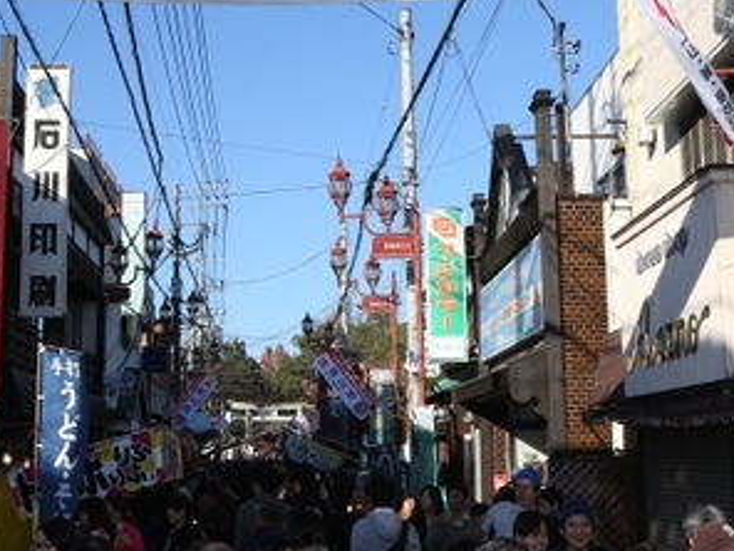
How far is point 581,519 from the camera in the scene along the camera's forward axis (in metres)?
8.80

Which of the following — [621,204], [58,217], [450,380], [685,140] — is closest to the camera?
[685,140]

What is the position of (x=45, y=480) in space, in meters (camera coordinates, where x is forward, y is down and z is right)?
(13.90, 2.14, -3.36)

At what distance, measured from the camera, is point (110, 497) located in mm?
18451

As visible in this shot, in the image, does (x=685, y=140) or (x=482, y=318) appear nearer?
(x=685, y=140)

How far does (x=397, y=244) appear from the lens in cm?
2720

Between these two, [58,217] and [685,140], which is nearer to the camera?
[685,140]

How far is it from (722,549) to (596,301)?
12.1m

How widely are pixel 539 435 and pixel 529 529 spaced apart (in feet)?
52.1

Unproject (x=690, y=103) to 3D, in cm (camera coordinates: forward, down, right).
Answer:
(1411, -178, 334)

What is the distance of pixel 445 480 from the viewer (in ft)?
109

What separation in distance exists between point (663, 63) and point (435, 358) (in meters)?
13.7

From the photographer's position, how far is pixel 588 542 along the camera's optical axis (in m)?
8.94

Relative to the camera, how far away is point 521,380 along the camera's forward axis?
1896cm

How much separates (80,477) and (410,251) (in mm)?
13752

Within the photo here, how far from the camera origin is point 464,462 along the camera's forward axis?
3312 cm

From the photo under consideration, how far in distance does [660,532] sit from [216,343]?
205 ft

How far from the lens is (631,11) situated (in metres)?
16.7

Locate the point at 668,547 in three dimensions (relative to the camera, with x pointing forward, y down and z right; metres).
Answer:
(16.01, 3.19, 3.53)

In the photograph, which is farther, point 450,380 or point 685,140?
point 450,380

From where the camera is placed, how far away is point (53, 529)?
27.2 ft

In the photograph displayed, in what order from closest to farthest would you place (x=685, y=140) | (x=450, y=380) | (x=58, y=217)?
(x=685, y=140), (x=58, y=217), (x=450, y=380)

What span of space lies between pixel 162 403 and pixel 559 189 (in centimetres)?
4372
